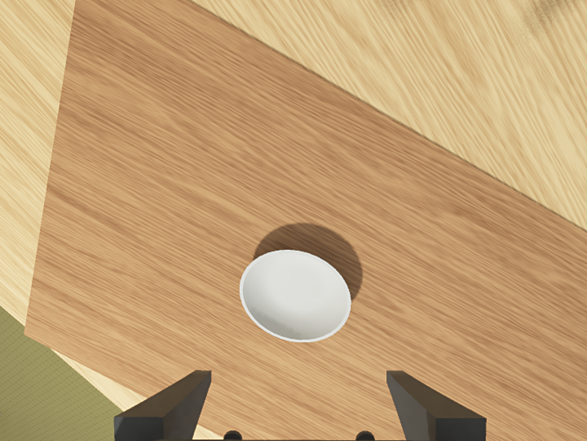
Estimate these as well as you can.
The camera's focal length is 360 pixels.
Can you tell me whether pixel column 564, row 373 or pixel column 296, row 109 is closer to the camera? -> Pixel column 296, row 109
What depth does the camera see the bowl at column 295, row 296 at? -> Approximately 33.9 centimeters
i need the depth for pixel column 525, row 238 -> Approximately 27.6 centimeters
